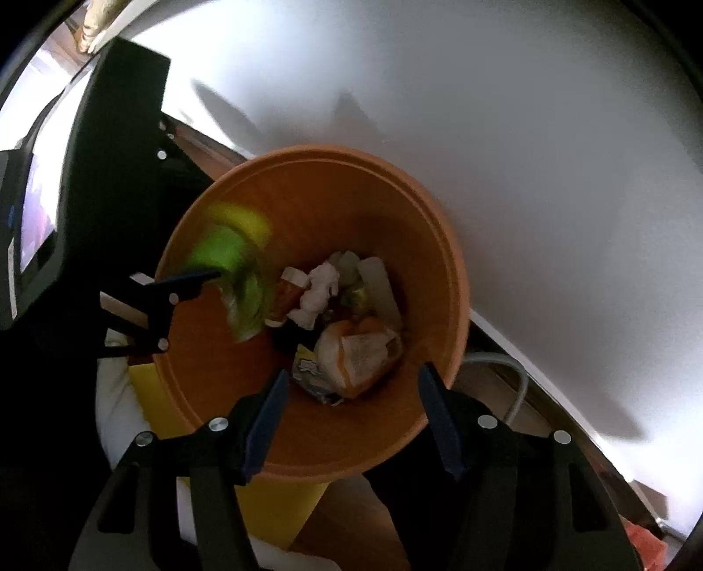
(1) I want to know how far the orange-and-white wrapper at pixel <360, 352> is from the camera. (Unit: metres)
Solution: 0.266 m.
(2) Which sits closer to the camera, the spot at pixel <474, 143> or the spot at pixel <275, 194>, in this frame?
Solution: The spot at pixel <474, 143>.
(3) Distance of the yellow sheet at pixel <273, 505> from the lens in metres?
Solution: 0.215 m.
